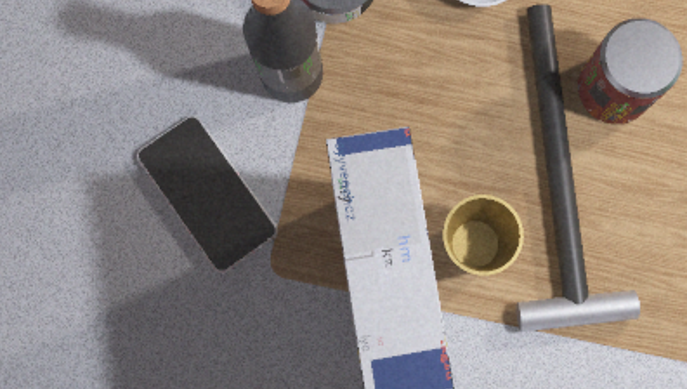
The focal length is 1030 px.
distance the phone at <207, 193> to the surface at <283, 61> (millimetres):
177
nearest to cam (the bottle at <281, 39>|the phone at <207, 193>):
bottle
farther of the surface at <283, 61> and the surface at <403, 172>:
surface at <283, 61>
